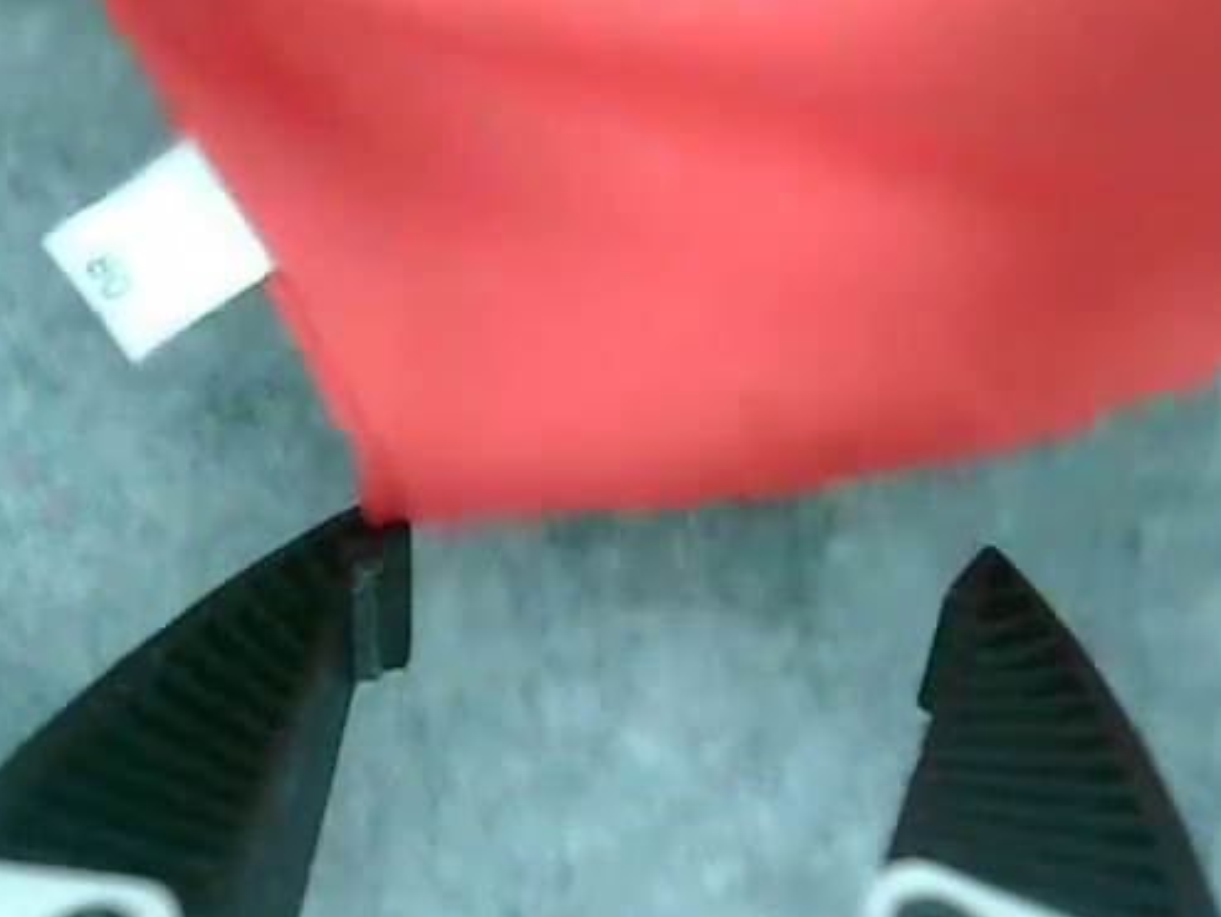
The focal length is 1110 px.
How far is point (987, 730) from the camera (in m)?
0.09
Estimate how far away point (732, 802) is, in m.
0.17
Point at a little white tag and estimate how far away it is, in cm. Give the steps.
Location: (159, 248)
Edges: (87, 302), (234, 202)
Span in the image = sqrt((234 - 87)^2 + (302 - 202)^2) = 178 px
True span: about 2.2 cm
Depth = focal length * true span / span in the image = 1110 * 2.2 / 178 = 13.7 cm
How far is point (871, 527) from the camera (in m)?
0.15
